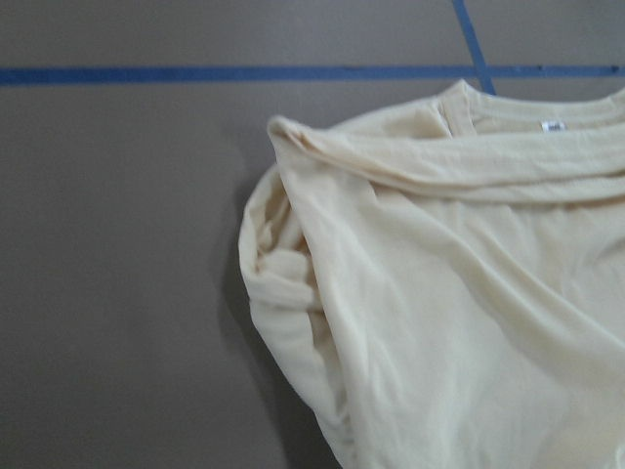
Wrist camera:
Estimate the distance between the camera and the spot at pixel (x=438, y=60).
About 296 mm from the camera.
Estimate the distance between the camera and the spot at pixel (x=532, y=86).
About 314 mm from the camera.
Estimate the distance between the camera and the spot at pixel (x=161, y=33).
About 244 mm from the camera.
